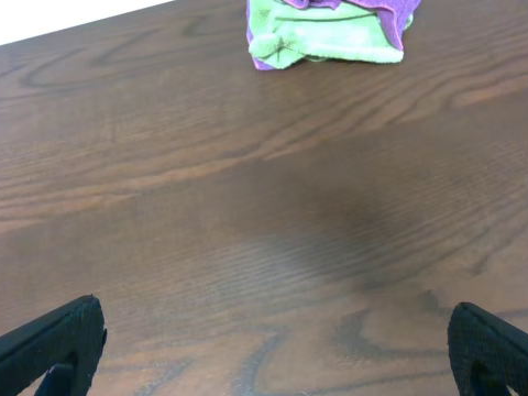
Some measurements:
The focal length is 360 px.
Gripper pointing at the cloth at pixel [316, 33] with under 4 cm of offset from its axis?
no

Estimate the camera's range to the cloth at pixel [316, 33]. Use centimetres.
41.2

